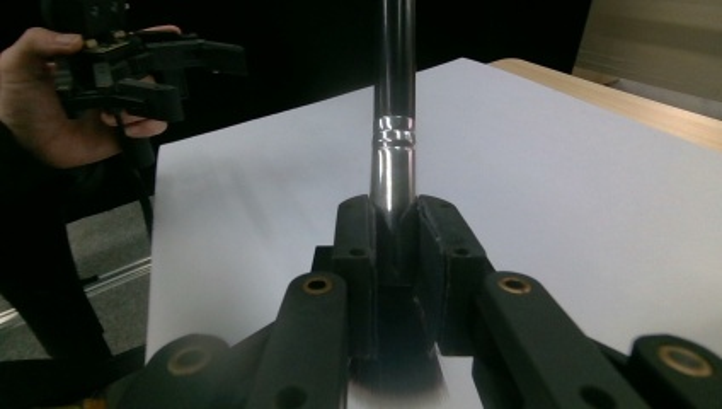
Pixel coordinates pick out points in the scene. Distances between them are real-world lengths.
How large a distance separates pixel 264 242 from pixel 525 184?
23.9 centimetres

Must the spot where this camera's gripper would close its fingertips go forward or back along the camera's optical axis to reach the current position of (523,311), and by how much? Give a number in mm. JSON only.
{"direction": "back", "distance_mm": 51}

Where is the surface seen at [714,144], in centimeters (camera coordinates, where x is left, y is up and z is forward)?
(-36.3, 6.1, 37.7)

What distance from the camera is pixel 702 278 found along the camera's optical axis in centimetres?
23.7

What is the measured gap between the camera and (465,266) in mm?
71

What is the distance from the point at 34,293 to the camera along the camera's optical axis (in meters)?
0.411

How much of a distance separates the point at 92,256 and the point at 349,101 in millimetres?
1290

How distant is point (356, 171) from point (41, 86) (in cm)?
26.8

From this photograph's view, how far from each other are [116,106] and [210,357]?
0.823 ft

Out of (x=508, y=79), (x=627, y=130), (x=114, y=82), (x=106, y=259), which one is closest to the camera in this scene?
(x=114, y=82)

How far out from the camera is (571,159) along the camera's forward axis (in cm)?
35.7

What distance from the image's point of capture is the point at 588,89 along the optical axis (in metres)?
0.512

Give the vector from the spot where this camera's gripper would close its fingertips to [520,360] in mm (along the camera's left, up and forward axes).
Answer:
(-14, -16, -60)

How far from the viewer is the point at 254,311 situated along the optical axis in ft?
0.874

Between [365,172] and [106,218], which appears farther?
[106,218]

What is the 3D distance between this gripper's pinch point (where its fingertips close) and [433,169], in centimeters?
27.2

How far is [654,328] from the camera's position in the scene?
21.6cm

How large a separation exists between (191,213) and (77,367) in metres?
0.196

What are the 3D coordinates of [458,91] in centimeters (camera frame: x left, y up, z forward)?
(-13.6, 15.5, 51.1)

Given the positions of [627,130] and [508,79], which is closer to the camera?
[627,130]

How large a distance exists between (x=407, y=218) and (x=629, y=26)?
67.52 inches

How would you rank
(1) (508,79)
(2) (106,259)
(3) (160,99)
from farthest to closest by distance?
(2) (106,259) > (1) (508,79) > (3) (160,99)

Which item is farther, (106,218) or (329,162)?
(106,218)

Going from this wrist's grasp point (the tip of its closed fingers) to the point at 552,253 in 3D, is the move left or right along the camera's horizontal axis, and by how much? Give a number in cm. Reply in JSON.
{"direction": "right", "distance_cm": 13.2}

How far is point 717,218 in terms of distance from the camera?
0.898 feet

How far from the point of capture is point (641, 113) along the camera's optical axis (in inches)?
17.43

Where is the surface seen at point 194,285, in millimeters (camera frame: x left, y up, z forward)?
(132, -66, 295)
